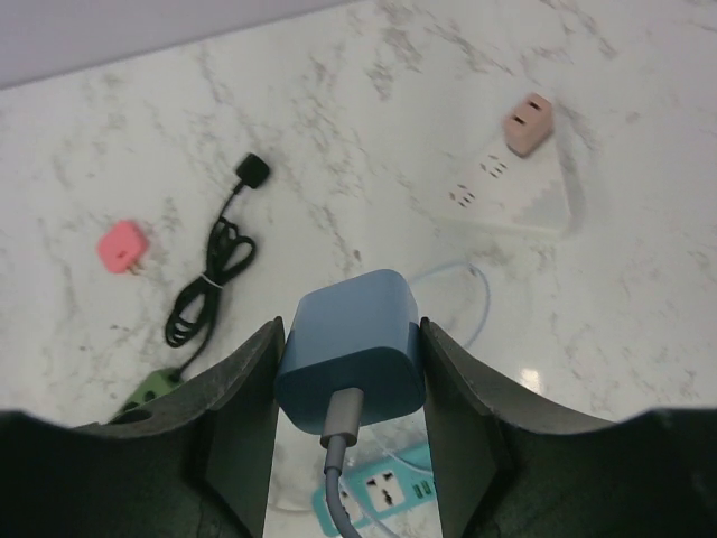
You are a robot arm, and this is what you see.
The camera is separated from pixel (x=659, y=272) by 41.2 cm.
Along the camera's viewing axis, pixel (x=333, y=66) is 53.8 cm out.
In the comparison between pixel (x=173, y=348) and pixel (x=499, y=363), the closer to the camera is pixel (x=499, y=363).
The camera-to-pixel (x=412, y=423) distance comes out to 46.4 cm.
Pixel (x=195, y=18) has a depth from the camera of 56.9 cm.
